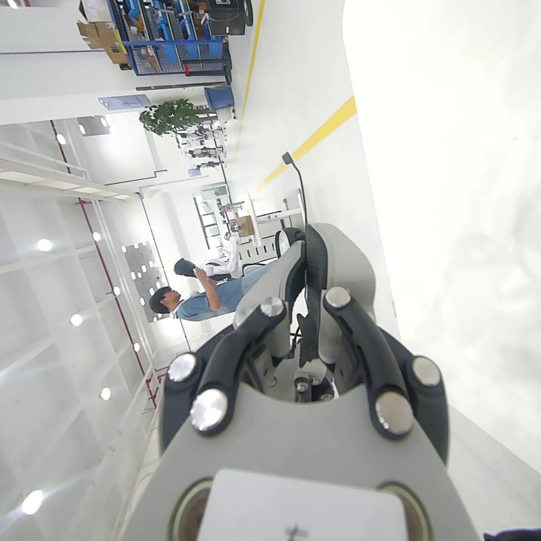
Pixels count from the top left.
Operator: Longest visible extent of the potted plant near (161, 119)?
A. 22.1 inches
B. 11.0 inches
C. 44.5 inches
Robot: C
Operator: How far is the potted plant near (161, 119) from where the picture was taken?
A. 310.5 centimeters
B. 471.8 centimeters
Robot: B
